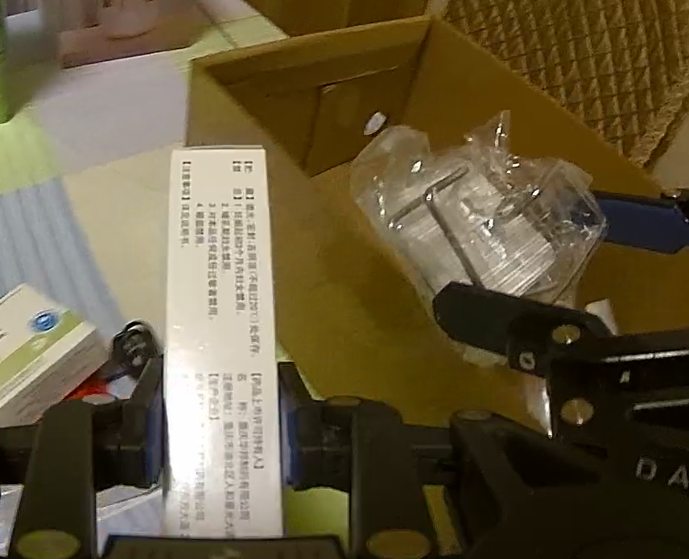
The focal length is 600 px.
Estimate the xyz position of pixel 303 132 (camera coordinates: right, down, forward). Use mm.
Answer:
(-27, -103, 414)

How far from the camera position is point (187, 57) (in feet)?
1.771

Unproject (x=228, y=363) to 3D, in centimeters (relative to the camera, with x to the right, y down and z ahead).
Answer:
(-2.0, 1.5, 10.5)

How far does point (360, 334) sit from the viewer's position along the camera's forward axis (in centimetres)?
28.2

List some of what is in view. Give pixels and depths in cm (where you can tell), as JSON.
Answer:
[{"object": "long white box", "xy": [223, 327], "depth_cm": 10.7}, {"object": "cardboard box", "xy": [237, 103]}]

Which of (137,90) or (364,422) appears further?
(137,90)

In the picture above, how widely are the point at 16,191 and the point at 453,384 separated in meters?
0.330

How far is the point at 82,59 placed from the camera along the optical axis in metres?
0.489

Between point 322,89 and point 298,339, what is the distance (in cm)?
17.3

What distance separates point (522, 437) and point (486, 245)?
0.294 feet

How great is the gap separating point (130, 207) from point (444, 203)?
0.959 ft

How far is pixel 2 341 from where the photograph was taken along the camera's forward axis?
27.8 cm

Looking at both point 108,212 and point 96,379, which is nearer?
point 96,379

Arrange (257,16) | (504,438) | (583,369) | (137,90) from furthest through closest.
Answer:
(257,16) > (137,90) > (583,369) > (504,438)

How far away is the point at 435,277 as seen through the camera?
0.167 meters

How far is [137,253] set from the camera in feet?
1.243

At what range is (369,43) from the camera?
0.393 meters

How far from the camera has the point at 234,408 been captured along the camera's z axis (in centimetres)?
10.2
